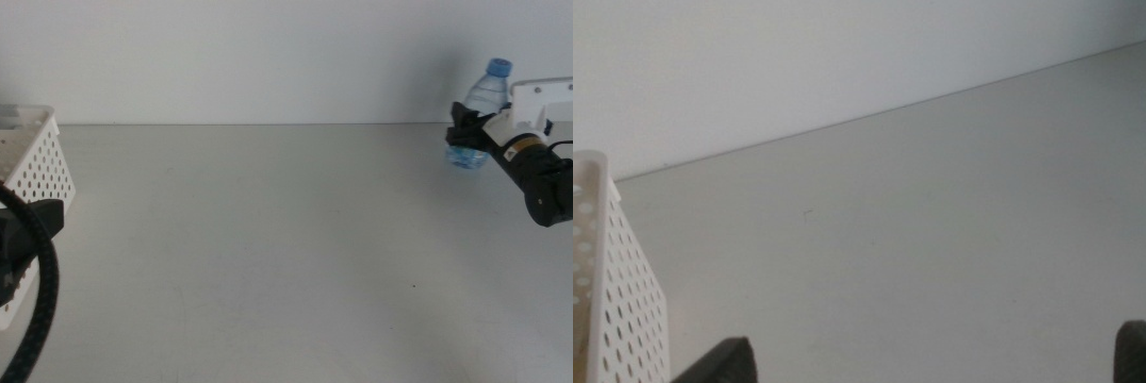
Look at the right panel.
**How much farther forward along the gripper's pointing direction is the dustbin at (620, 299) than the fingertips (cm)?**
The dustbin at (620, 299) is 21.7 cm ahead.

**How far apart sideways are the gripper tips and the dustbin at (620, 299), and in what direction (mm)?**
187 mm left to line up with the dustbin at (620, 299).

